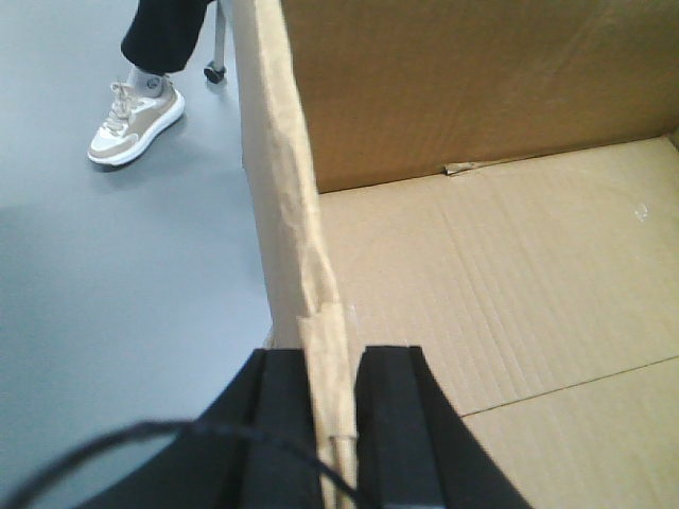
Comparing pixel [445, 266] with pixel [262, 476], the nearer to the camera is pixel [262, 476].
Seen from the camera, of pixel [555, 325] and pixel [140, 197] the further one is pixel [140, 197].
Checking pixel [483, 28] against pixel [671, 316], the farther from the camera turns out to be pixel [671, 316].
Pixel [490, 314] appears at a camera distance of 318 millimetres.
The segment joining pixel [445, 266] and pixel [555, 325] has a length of 73 millimetres.
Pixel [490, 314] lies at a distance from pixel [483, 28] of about 163 millimetres.
